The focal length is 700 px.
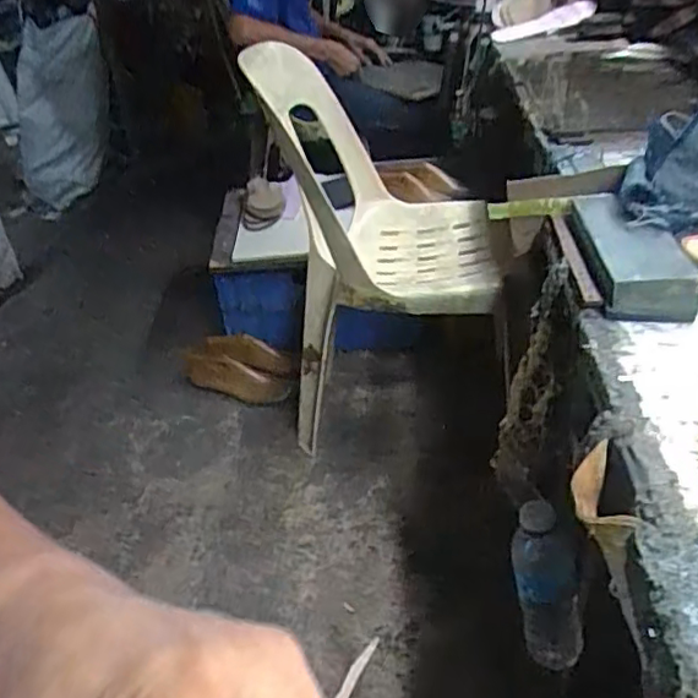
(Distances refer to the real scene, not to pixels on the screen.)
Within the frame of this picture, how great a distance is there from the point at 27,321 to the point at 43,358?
0.132 meters

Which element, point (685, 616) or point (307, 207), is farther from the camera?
point (307, 207)

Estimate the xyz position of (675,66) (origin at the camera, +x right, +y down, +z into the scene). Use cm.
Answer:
(53.7, -46.4, 115.2)

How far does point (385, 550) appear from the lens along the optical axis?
1.271m

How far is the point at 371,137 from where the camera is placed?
250.0cm

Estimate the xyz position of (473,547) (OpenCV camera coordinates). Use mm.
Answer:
(216, 347, 1218)

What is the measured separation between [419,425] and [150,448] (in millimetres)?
640

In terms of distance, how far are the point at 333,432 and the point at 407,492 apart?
0.809 feet

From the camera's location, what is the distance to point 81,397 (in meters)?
1.803

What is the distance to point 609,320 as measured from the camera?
522 millimetres

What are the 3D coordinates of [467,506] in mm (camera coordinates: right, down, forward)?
(219, 292, 1298)

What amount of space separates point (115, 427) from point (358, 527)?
0.694 meters

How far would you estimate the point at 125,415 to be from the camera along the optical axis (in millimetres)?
1718

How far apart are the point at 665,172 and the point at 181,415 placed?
4.346 feet

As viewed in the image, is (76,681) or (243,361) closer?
(76,681)

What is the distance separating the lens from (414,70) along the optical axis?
1964 mm

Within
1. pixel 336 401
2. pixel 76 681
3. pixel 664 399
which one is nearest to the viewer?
pixel 76 681

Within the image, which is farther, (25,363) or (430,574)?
(25,363)

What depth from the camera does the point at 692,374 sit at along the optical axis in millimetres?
456

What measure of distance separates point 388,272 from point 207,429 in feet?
1.987

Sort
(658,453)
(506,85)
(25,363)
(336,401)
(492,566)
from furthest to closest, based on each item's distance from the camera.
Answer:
(25,363) > (336,401) > (506,85) > (492,566) > (658,453)

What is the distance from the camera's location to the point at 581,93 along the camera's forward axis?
1.401 metres

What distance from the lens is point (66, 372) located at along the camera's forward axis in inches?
73.28
